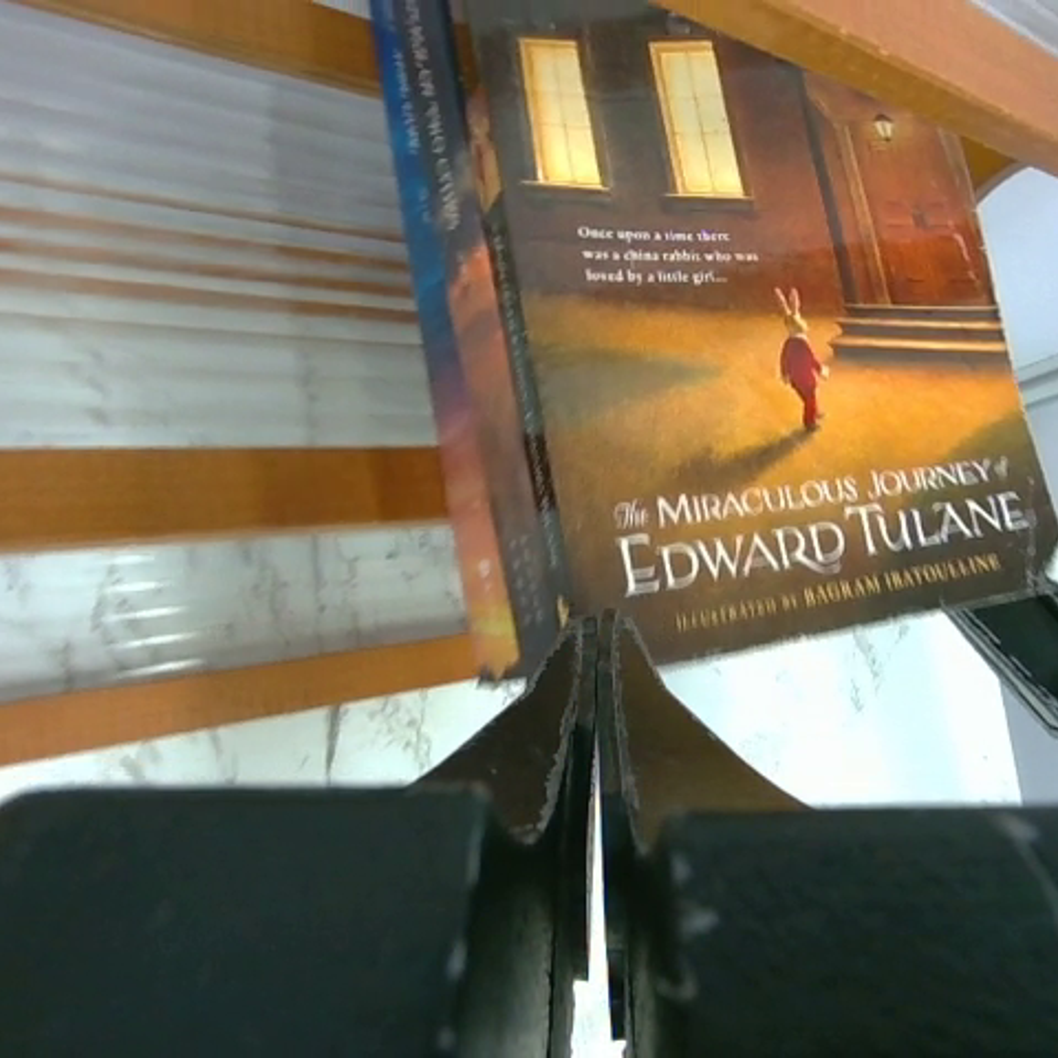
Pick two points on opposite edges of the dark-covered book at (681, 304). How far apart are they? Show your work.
Actual size ~ 14.6 cm
Opposite edges: (425, 347), (984, 254)
Apparent size = sqrt((984 - 425)**2 + (347 - 254)**2) = 567 px
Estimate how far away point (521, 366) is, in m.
0.180
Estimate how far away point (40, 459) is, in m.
0.167
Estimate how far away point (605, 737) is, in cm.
9.4
